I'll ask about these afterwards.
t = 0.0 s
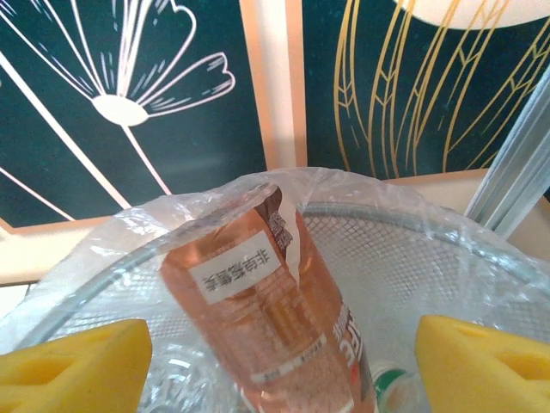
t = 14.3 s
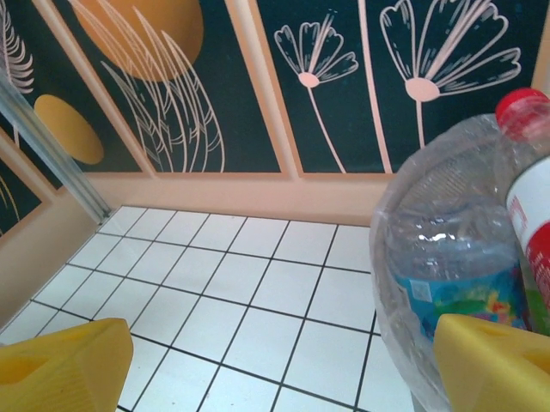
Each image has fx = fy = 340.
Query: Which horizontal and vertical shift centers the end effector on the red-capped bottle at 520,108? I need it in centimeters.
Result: 16.8 centimetres right, 3.2 centimetres up
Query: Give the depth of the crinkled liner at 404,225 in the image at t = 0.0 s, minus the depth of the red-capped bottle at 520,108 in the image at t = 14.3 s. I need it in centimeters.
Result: -8.5 centimetres
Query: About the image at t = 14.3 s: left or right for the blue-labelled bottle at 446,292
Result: right
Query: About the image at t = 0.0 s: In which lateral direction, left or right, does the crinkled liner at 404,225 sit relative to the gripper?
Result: right
